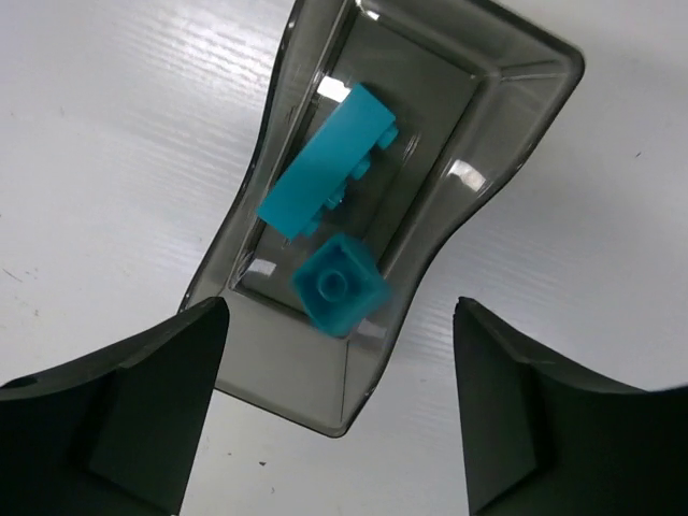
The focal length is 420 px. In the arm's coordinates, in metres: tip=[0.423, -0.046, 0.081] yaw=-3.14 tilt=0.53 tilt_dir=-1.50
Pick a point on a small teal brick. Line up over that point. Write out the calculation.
Small teal brick: at (340, 287)
Going straight down, the gripper lands at: (335, 263)
Gap right in the image ≈ 0.002 m
Gap up in the image ≈ -0.011 m
Image right, in the arm's axes = (cos(yaw), sin(yaw)) = (cos(-3.14), sin(-3.14)) = (-1.000, -0.002)
Image up, in the arm's axes = (-sin(yaw), cos(yaw)) = (0.002, -1.000)
Move = gap right × image right + gap up × image up = 0.002 × (-1.000, -0.002) + (-0.011) × (0.002, -1.000) = (-0.002, 0.011) m
Goal = tip + move = (0.423, -0.046) + (-0.002, 0.011) = (0.421, -0.035) m
Distance to move = √((-0.002)² + 0.011²) = 0.011 m
Lined up before moving (within 0.02 m)? 0.011 < 0.02, so yes
